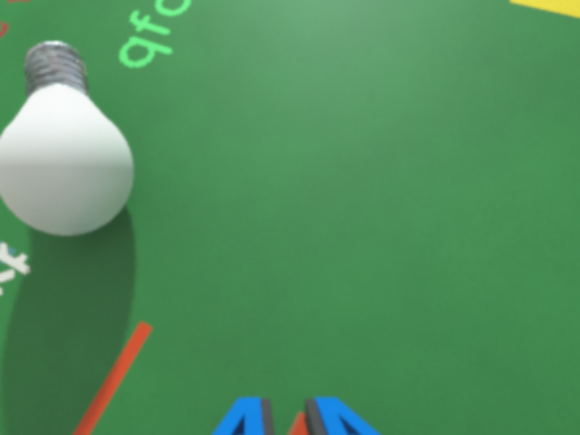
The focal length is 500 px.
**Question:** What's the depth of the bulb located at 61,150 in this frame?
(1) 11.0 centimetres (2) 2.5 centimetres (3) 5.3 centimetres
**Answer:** 1

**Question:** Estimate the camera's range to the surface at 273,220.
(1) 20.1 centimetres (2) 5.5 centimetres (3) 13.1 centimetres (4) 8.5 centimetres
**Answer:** 3

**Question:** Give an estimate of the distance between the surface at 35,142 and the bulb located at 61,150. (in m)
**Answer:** 0.006 metres

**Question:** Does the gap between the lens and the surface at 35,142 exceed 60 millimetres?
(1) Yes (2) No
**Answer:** 1

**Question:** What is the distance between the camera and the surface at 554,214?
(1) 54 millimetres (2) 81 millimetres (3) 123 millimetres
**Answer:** 3

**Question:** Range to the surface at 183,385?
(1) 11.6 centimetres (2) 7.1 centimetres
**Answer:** 1

